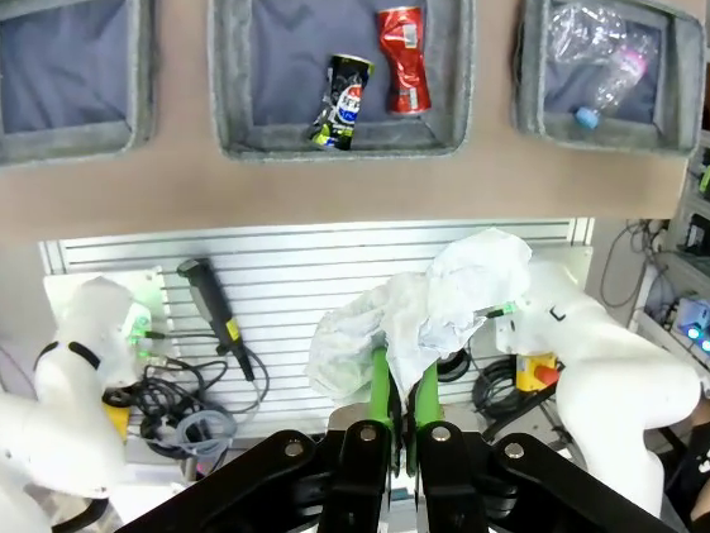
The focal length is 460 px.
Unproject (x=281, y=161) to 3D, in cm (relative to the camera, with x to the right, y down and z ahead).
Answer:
(-8.0, -11.4, 48.8)

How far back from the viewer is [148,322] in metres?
0.767

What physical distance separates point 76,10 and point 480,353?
91.6 cm

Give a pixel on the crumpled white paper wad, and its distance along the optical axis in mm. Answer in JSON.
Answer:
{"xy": [419, 309], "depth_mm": 136}

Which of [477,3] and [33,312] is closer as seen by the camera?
[477,3]

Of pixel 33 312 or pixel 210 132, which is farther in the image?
pixel 33 312

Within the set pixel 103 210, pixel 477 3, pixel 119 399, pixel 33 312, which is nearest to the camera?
pixel 477 3

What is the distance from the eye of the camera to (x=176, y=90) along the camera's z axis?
505mm

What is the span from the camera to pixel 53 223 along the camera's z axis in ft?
1.808

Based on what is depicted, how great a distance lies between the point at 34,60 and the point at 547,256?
0.911m

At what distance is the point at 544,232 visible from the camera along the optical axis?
818 mm

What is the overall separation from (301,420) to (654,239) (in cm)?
167.9

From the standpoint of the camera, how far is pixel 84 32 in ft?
1.468

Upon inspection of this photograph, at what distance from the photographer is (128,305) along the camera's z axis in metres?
0.736

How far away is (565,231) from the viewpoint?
32.33 inches

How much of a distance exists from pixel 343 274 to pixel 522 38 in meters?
0.483

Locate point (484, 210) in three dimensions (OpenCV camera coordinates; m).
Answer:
(0.181, -0.078, 0.626)

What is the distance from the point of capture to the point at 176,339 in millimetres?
797
